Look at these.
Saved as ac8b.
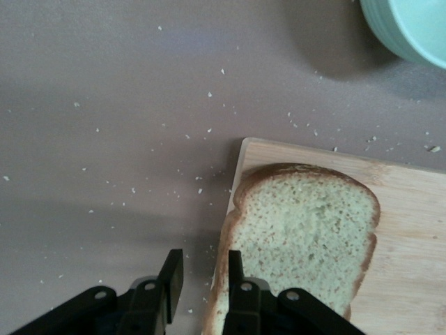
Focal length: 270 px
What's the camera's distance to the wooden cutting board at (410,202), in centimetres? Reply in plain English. Looks like 20 cm.
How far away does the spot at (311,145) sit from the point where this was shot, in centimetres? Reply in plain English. About 20 cm from the camera.
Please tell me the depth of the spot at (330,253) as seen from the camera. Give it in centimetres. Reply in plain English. It's roughly 19 cm from the lens.
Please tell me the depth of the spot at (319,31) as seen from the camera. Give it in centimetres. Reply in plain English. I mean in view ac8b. It's 17 cm away.
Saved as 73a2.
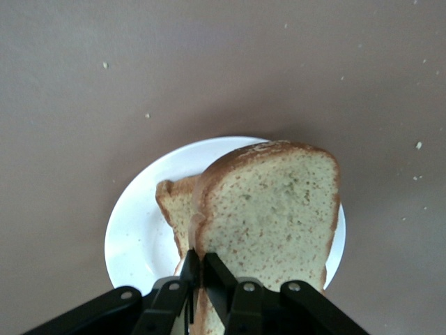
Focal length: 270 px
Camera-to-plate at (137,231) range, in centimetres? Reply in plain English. I'd say 24 cm.
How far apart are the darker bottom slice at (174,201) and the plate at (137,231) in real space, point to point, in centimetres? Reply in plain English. Looks like 5 cm.
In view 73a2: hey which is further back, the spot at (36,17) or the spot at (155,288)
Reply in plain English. the spot at (36,17)
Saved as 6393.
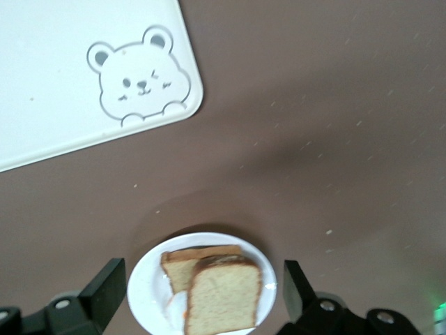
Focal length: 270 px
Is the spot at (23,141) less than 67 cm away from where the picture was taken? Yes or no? yes
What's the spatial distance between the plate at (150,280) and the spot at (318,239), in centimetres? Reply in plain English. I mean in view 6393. Approximately 27 cm.
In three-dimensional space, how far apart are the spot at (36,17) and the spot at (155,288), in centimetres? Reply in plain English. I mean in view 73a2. Best guess: 22 cm.
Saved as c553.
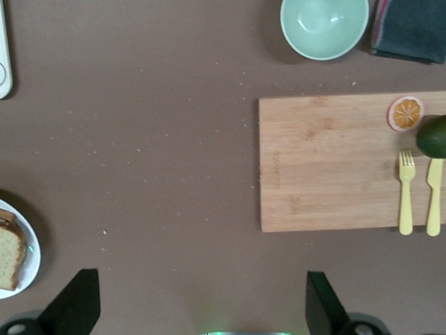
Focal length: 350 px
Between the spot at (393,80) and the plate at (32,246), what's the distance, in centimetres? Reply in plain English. Estimated: 68 cm.
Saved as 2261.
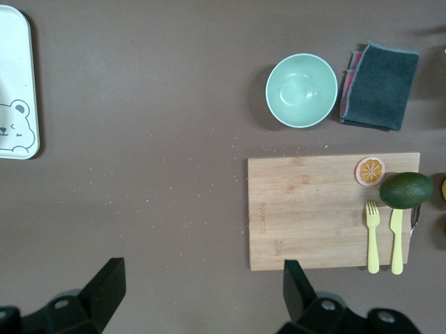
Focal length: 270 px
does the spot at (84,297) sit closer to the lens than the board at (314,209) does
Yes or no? yes
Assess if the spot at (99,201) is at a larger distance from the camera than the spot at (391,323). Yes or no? yes
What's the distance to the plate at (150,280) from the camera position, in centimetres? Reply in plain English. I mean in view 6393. 41 cm from the camera.
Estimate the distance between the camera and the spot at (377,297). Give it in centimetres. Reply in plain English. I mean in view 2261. Looks like 59 cm.
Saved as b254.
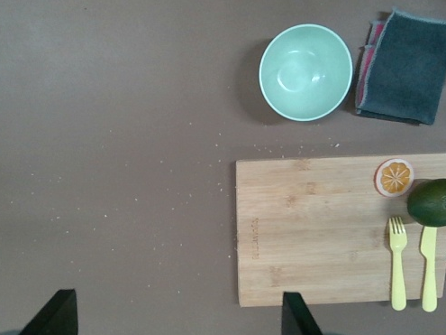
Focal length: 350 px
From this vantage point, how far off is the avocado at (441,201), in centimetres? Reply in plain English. Approximately 47 cm.
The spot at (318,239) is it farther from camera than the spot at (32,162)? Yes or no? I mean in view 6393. yes
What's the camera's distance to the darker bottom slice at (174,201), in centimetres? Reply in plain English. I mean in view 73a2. The camera is 22 cm from the darker bottom slice at (174,201).
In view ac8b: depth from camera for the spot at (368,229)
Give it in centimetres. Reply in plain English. About 19 cm from the camera.
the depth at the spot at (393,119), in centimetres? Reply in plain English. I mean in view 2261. I'd estimate 49 cm.
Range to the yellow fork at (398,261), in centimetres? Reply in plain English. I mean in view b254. 55 cm.
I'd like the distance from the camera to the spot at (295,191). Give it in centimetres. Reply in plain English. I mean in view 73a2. Approximately 16 cm.
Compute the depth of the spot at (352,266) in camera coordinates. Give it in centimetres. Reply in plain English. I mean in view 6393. Its depth is about 46 cm.
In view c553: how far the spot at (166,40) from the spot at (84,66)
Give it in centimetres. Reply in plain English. That's roughly 14 cm.
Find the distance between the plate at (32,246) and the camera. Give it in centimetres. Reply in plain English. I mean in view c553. Somewhere near 63 cm.
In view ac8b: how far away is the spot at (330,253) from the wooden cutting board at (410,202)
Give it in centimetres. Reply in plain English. approx 8 cm
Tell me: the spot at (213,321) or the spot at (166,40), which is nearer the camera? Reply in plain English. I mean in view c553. The spot at (166,40) is closest.
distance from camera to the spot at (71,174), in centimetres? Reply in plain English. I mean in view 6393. Close to 37 cm.
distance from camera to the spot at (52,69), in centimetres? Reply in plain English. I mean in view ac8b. 17 cm.
